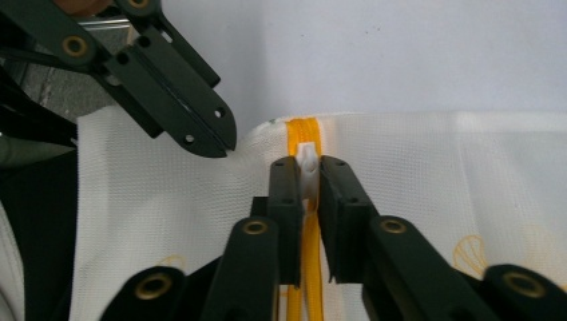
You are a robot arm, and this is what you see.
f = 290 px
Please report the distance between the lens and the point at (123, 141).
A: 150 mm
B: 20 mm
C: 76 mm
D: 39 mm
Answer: A
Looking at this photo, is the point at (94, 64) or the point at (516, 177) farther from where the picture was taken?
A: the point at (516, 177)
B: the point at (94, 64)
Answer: A
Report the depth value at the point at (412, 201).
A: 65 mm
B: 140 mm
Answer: B
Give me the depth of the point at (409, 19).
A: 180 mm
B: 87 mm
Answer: A
